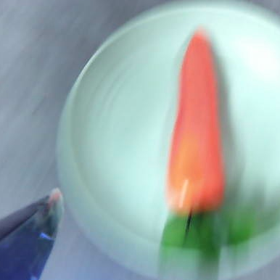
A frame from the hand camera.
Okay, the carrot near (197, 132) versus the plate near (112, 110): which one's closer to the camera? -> carrot
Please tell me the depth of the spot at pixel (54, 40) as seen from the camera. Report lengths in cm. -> 32.2
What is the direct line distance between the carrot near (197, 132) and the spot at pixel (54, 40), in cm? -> 17.8
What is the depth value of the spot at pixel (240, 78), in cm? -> 24.9
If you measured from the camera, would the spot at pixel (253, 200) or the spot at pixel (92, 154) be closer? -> spot at pixel (253, 200)
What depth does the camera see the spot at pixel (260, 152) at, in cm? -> 23.4
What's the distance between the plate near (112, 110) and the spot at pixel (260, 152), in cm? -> 12.8
